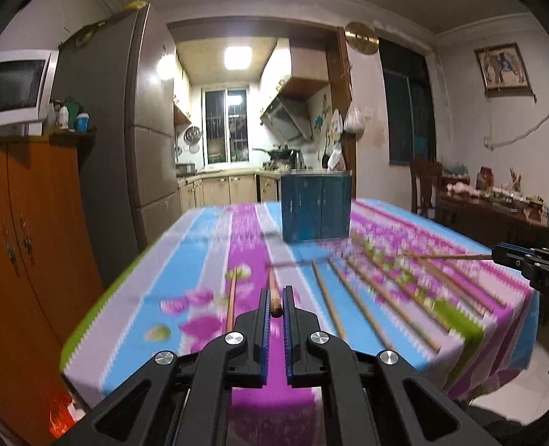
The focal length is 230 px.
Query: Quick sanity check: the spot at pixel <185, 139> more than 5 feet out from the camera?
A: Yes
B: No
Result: A
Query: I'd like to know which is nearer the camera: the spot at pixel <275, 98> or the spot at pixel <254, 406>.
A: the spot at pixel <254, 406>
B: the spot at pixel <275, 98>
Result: A
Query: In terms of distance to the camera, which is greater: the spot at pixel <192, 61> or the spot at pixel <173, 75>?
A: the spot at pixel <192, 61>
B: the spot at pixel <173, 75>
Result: A
